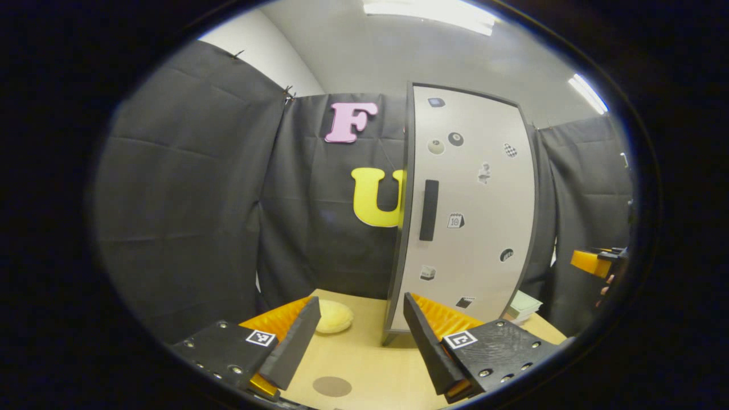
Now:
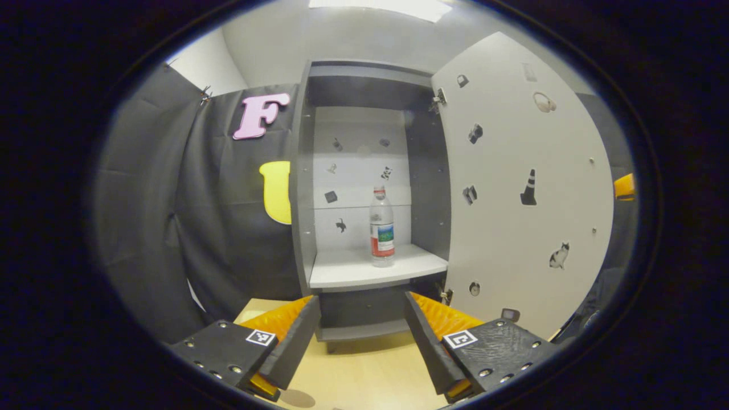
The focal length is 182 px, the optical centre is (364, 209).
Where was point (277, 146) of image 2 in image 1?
[368, 153]
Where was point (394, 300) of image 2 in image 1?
hidden
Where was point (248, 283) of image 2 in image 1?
[318, 274]
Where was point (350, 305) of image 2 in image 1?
hidden
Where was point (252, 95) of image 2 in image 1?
[339, 101]
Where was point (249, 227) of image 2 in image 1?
[335, 224]
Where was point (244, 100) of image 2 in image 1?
[332, 105]
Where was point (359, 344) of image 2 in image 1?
[401, 345]
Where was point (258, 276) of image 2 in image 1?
[331, 268]
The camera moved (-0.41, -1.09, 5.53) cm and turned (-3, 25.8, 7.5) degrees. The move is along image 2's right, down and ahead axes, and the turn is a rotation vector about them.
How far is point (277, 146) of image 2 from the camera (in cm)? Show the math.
Match in image 1: (368, 153)
Lens distortion: too large to triangulate
Depth by eye ≈ 72.7 cm
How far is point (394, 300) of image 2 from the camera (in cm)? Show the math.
Match in image 1: hidden, so can't triangulate
Depth by eye ≈ 56.7 cm
